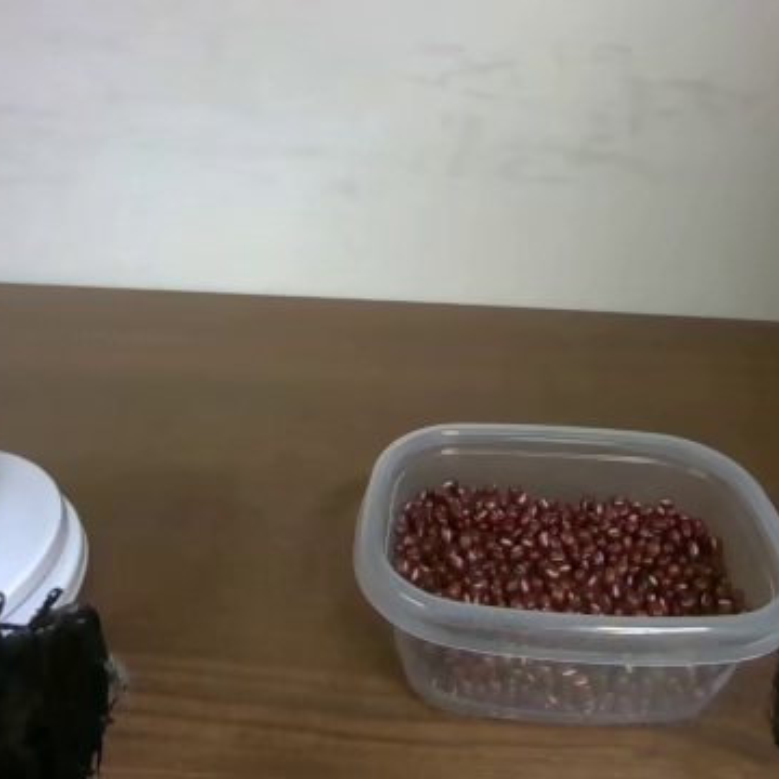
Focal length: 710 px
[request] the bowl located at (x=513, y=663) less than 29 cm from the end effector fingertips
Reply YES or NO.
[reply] YES
